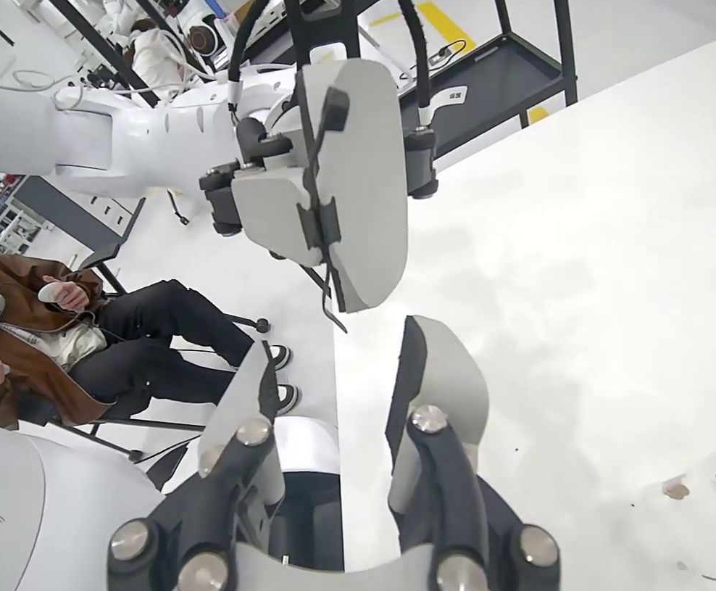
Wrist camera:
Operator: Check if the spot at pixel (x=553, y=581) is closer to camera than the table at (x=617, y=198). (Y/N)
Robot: Y
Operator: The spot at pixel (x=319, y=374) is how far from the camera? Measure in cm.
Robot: Estimated at 116.0 cm.
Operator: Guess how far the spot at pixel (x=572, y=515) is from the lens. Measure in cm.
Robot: 22.5 cm.
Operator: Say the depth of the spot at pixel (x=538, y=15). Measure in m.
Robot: 1.790 m from the camera.
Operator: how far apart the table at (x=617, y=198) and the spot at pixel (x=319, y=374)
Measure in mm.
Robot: Approximately 982 mm.
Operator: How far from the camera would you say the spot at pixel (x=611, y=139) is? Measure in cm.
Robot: Maybe 38.0 cm.
